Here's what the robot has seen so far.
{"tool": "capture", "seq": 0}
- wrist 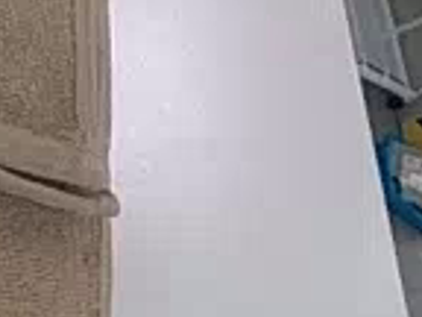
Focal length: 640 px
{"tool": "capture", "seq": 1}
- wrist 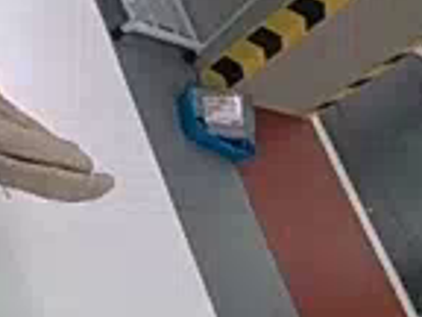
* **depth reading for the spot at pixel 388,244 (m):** 3.098
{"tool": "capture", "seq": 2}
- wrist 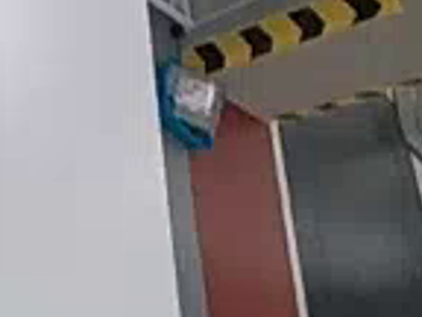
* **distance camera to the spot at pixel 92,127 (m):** 0.422
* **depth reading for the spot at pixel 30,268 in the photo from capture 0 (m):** 0.213
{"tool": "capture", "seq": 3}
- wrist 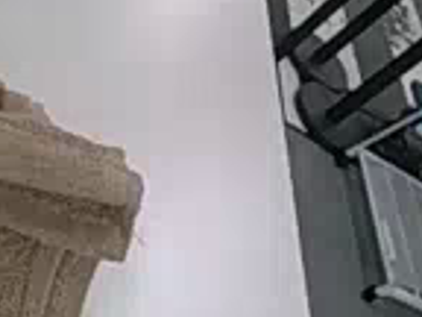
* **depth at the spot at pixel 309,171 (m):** 2.131
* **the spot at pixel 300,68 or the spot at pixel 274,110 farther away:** spot at pixel 300,68
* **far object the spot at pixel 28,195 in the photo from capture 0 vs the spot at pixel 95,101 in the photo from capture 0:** spot at pixel 95,101 in the photo from capture 0
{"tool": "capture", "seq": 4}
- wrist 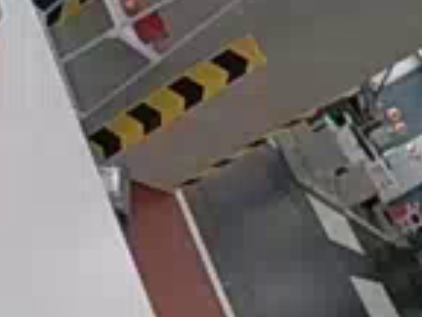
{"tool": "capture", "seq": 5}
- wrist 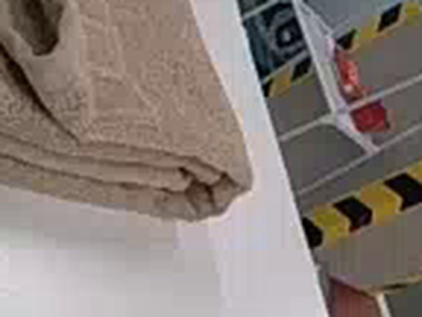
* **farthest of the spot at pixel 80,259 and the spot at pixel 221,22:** spot at pixel 221,22
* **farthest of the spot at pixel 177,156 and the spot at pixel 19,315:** spot at pixel 177,156
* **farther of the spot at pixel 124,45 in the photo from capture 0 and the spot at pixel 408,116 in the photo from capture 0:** spot at pixel 408,116 in the photo from capture 0
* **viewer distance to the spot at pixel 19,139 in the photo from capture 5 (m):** 0.235
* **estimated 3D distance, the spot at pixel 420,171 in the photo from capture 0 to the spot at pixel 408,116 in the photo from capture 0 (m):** 0.301
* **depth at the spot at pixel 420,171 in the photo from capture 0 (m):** 1.992
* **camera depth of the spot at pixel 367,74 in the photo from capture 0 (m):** 2.065
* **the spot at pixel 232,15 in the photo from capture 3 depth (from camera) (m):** 0.580
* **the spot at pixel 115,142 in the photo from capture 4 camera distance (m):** 2.444
